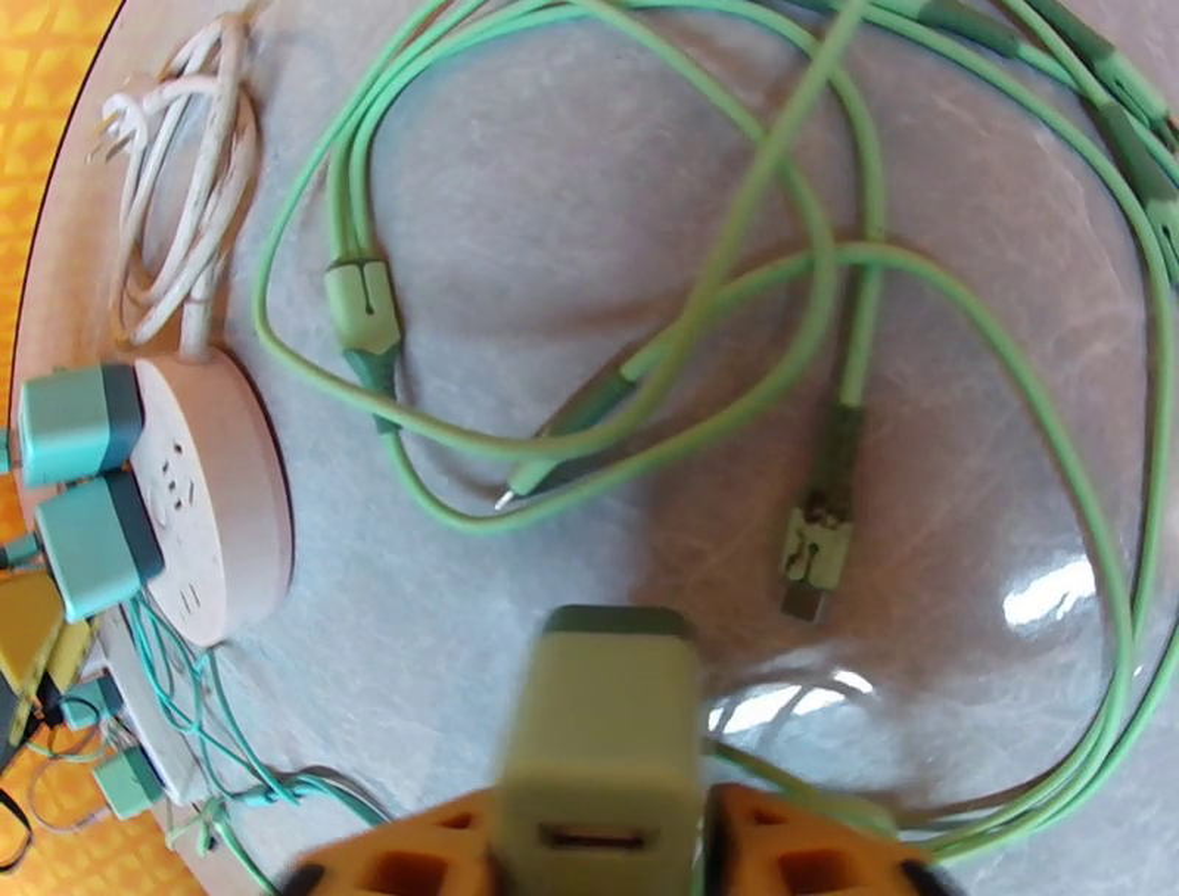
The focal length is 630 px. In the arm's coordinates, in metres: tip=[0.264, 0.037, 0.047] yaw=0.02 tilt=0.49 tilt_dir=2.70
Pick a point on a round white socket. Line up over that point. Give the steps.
Round white socket: at (221, 501)
Where the gripper would land: (699, 677)
Error right in the picture ≈ -0.128 m
Error up in the picture ≈ 0.028 m
Picture right, in the arm's axes = (cos(yaw), sin(yaw)) = (cos(0.02), sin(0.02)) = (1.000, 0.020)
Picture up, in the arm's axes = (-sin(yaw), cos(yaw)) = (-0.020, 1.000)
Move = error right × picture right + error up × picture up = -0.128 × (1.000, 0.020) + 0.028 × (-0.020, 1.000) = (-0.129, 0.025) m
New position = tip + move = (0.264, 0.037) + (-0.129, 0.025) = (0.135, 0.062) m
Distance to move = √((-0.129)² + 0.025²) = 0.131 m
Lined up to begin with (within 0.02 m)? 0.131 ≥ 0.02, so no
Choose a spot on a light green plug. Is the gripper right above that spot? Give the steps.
Light green plug: at (599, 737)
Where the gripper would land: (699, 677)
Error right in the picture ≈ 0.003 m
Error up in the picture ≈ 0.023 m (measured in the arm's xy plane; from this camera angle, the point appears below the landing spot)
Picture right, in the arm's axes = (cos(yaw), sin(yaw)) = (cos(0.02), sin(0.02)) = (1.000, 0.020)
Picture up, in the arm's axes = (-sin(yaw), cos(yaw)) = (-0.020, 1.000)
Move = error right × picture right + error up × picture up = 0.003 × (1.000, 0.020) + 0.023 × (-0.020, 1.000) = (0.003, 0.023) m
New position = tip + move = (0.264, 0.037) + (0.003, 0.023) = (0.267, 0.060) m
Distance to move = √(0.003² + 0.023²) = 0.023 m
Lined up (within 0.02 m)? 0.023 ≥ 0.02, so no
